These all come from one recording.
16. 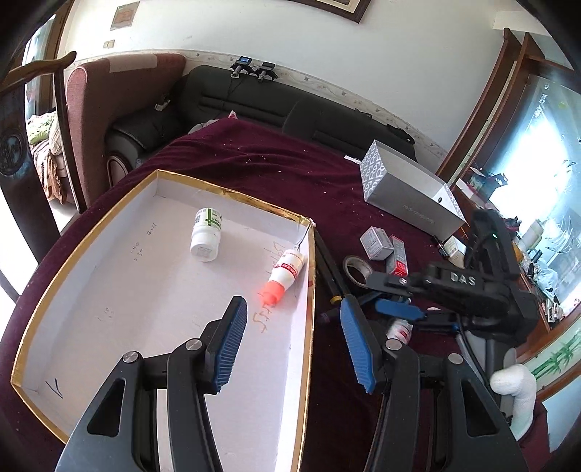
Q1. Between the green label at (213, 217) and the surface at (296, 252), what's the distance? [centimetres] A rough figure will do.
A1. approx. 10cm

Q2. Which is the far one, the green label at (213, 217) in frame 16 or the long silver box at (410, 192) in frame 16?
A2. the long silver box

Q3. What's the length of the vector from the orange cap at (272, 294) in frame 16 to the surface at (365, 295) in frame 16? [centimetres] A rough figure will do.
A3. approx. 12cm

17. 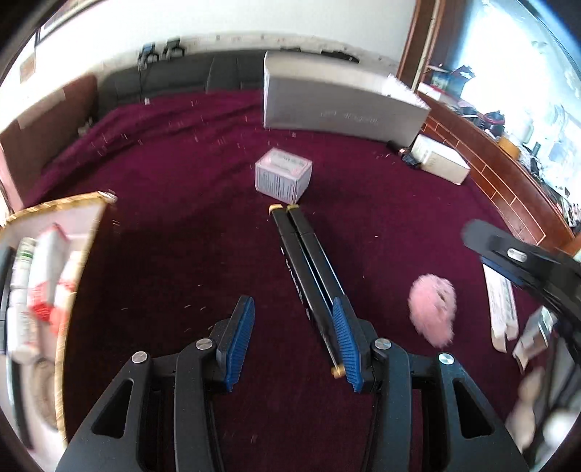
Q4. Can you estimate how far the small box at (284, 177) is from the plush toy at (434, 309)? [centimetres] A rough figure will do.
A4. approx. 17cm

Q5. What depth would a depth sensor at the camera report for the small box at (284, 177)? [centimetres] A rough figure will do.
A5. approx. 20cm

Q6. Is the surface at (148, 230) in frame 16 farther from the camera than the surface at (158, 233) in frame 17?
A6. yes

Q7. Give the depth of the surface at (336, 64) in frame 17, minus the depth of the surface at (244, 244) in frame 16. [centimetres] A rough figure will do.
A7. 9cm

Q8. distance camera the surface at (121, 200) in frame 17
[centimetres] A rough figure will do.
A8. approx. 20cm

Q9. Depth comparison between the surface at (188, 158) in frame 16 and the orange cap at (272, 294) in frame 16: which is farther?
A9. the surface at (188, 158) in frame 16

